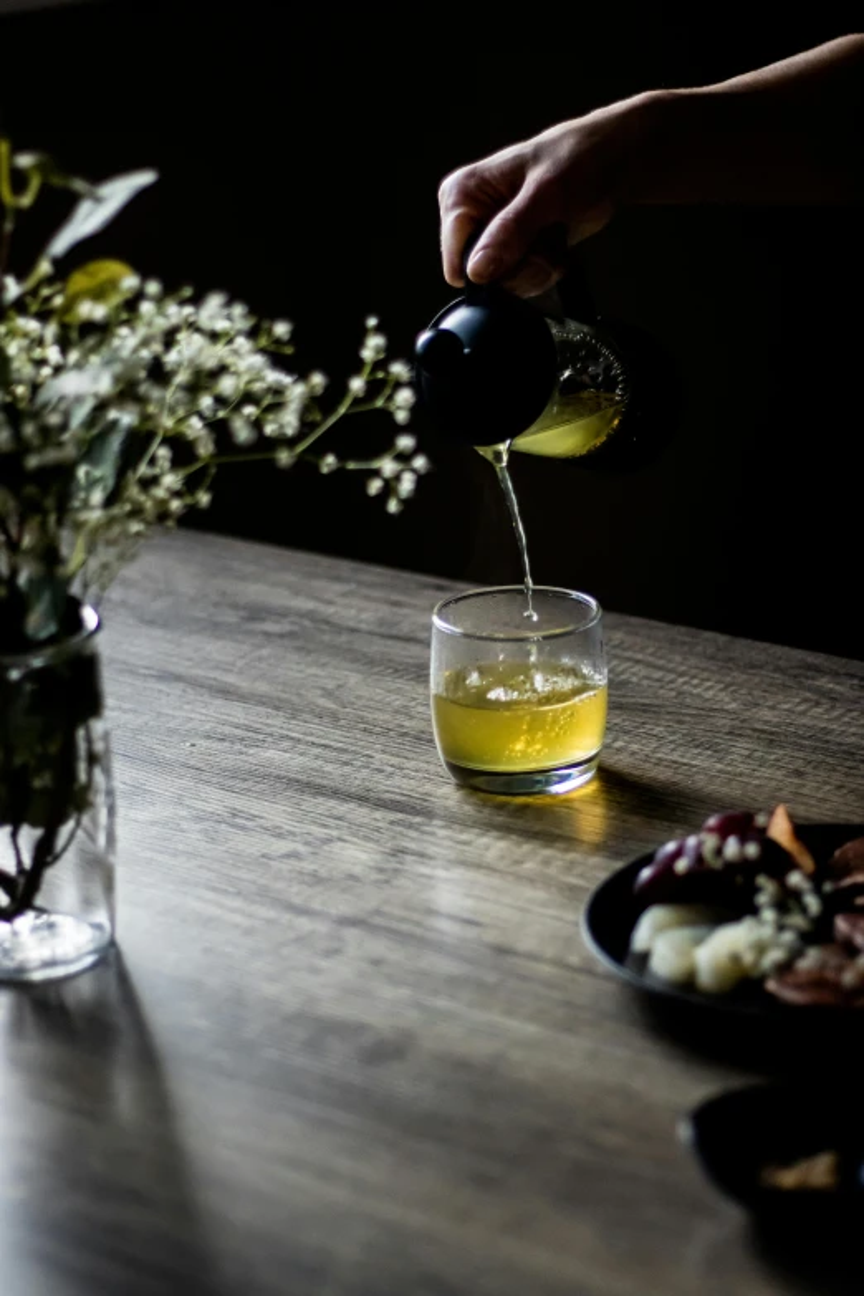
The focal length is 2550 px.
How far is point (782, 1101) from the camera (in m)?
0.876
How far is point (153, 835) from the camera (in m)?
1.123
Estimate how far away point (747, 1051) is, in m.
0.941
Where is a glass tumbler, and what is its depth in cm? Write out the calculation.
Location: (518, 689)
Endpoints: (513, 586), (525, 793)
Size in the image = √((525 − 513)² + (793 − 586)²) = 207 px
Physical size ≈ 9.3 cm
Depth = focal length × physical size / size in the image = 2550 × 9.3 / 207 = 114.6 cm
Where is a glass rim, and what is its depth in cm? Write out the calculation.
Location: (525, 633)
Endpoints: (432, 616), (601, 611)
Size in the image = √((601 − 432)² + (616 − 611)²) = 169 px
Physical size ≈ 7.7 cm
Depth = focal length × physical size / size in the image = 2550 × 7.7 / 169 = 116.2 cm
